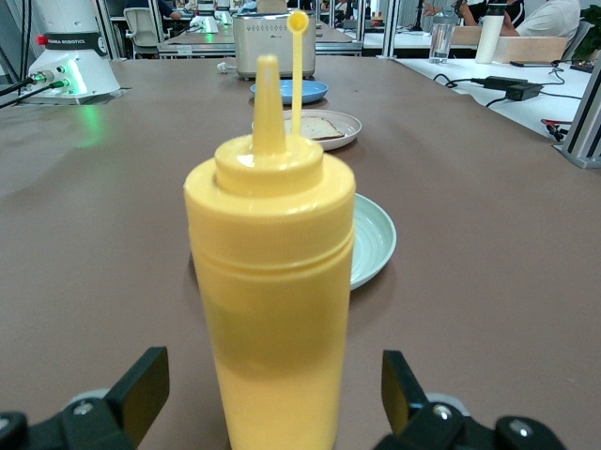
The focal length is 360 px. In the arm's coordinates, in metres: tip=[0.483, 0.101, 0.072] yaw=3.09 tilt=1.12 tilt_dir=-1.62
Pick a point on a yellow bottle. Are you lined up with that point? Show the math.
Yellow bottle: at (269, 205)
Going straight down, the gripper lands at: (278, 358)
Gap right in the image ≈ 0.001 m
Gap up in the image ≈ -0.007 m (measured parallel to the ground, though from here the point appears above the landing spot)
Image right, in the arm's axes = (cos(yaw), sin(yaw)) = (cos(3.09), sin(3.09)) = (-0.999, 0.052)
Image up, in the arm's axes = (-sin(yaw), cos(yaw)) = (-0.052, -0.999)
Move = gap right × image right + gap up × image up = 0.001 × (-0.999, 0.052) + (-0.007) × (-0.052, -0.999) = (-0.001, 0.007) m
Target = tip + move = (0.483, 0.101) + (-0.001, 0.007) = (0.482, 0.108) m
Distance to move = √((-0.001)² + 0.007²) = 0.007 m
Lined up (within 0.02 m)? 0.007 < 0.02, so yes
